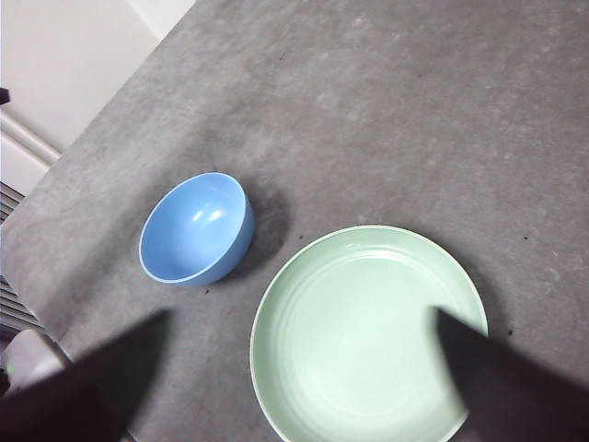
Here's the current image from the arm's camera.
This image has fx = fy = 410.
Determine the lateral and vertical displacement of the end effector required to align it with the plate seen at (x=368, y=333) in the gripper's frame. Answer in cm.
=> Right by 6 cm / down by 15 cm
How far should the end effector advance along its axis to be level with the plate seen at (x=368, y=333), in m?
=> About 0.19 m
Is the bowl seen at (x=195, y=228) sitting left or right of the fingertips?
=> Left
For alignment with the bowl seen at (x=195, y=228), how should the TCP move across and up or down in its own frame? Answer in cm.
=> Left by 13 cm / down by 12 cm
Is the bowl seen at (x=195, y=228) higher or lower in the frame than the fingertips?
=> Higher
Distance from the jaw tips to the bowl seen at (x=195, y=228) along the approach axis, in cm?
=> About 36 cm
